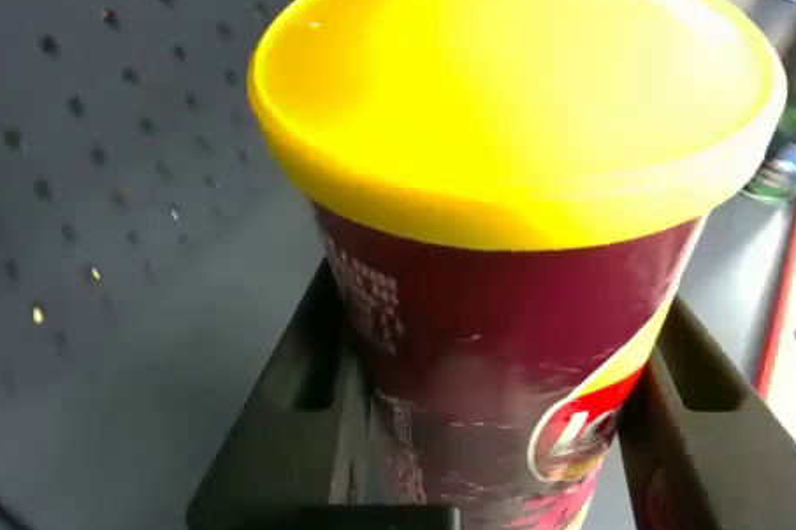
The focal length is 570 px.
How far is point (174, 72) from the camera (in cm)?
26.3
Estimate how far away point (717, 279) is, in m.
0.35
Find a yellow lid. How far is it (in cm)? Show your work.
Position in the image: (517, 93)
Endpoints: (252, 93), (784, 93)
Apparent size = 784 - 252 = 532 px
True size ≈ 5.9 cm
Distance from the camera = focal length · true size / apparent size = 570 · 5.9 / 532 = 6.3 cm
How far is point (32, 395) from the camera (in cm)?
26.1
